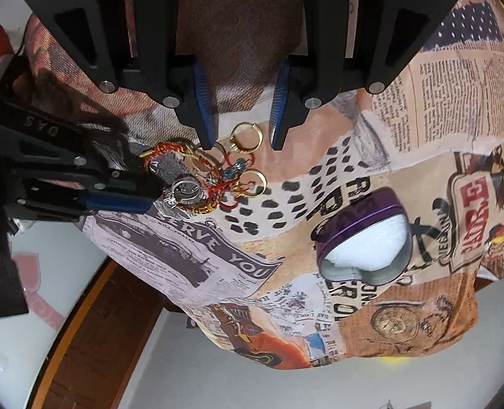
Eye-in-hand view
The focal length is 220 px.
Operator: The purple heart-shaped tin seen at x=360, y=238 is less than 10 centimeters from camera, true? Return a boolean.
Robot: false
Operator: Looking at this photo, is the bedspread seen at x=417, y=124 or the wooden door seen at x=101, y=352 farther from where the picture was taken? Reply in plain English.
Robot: Between the bedspread seen at x=417, y=124 and the wooden door seen at x=101, y=352, the more distant from the lens is the wooden door.
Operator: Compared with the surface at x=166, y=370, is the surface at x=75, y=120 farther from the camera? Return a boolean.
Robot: false
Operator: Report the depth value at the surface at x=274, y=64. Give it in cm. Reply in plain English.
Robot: The distance between the lens and the surface at x=274, y=64 is 8.5 centimeters.
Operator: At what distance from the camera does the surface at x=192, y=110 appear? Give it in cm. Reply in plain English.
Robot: Measured from the camera, the surface at x=192, y=110 is 8.2 centimeters away.
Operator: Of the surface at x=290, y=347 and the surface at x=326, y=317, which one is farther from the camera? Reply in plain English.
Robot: As for the surface at x=326, y=317 and the surface at x=290, y=347, the farther away is the surface at x=290, y=347.
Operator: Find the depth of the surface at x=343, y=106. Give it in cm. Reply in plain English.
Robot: The surface at x=343, y=106 is at a depth of 10.6 centimeters.
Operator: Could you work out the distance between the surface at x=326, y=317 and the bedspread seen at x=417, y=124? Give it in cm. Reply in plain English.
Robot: A straight line from the surface at x=326, y=317 to the bedspread seen at x=417, y=124 would be 31.4 centimeters long.
